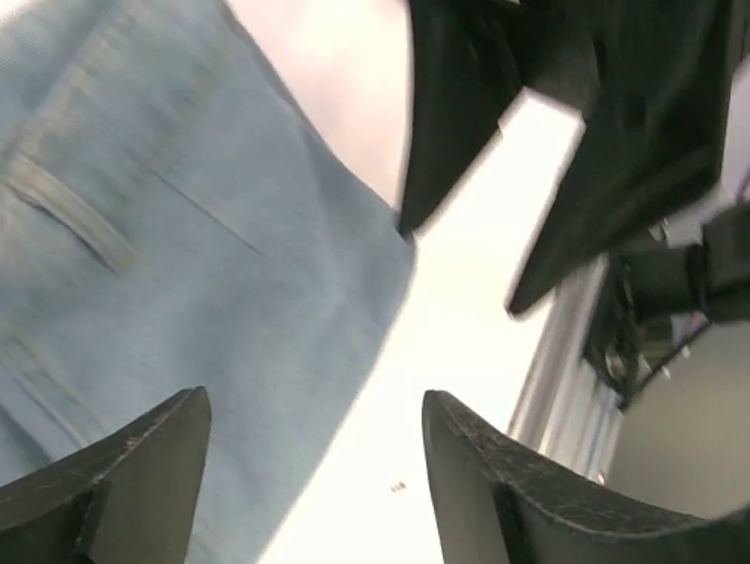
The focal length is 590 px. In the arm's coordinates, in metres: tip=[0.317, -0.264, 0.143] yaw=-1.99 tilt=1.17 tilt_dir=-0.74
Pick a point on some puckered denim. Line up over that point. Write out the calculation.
Puckered denim: pixel (110, 222)
Spot straight below the gripper: (143, 406)
Error right in the picture ~ -0.020 m
Error up in the picture ~ 0.077 m
Picture right, in the arm's axes = (cos(yaw), sin(yaw)) = (cos(-1.99), sin(-1.99)) = (-0.407, -0.913)
Picture up, in the arm's axes = (-sin(yaw), cos(yaw)) = (0.913, -0.407)
Move = error right * picture right + error up * picture up = -0.020 * (-0.407, -0.913) + 0.077 * (0.913, -0.407) = (0.078, -0.013) m
Goal = tip + move = (0.317, -0.264) + (0.078, -0.013) = (0.395, -0.277) m
Distance to move = sqrt(0.078**2 + (-0.013)**2) = 0.079 m
Lined up before moving (within 0.02 m)? 0.079 >= 0.02, so no
